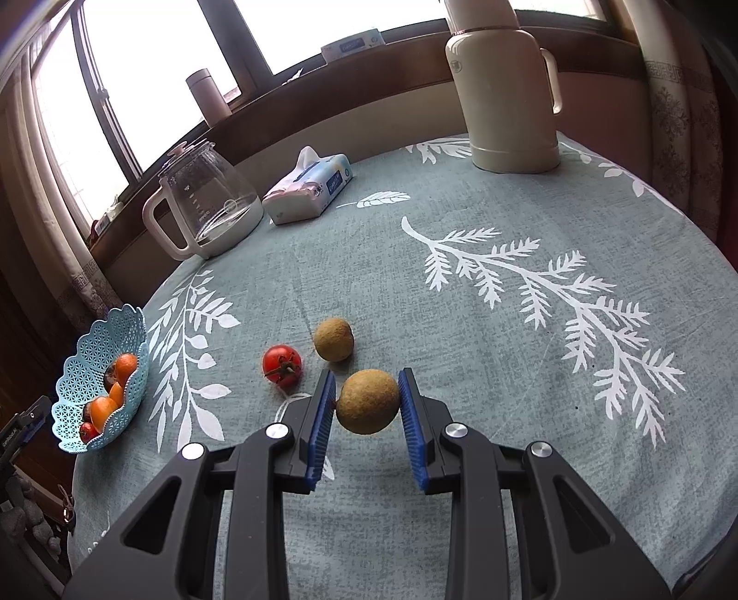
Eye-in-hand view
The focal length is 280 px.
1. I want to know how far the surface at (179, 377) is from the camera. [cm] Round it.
23 centimetres.
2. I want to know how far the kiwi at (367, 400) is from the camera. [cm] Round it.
10 centimetres.
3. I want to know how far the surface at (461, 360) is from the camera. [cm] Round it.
15 centimetres.
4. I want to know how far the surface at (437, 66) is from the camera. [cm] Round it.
40 centimetres.
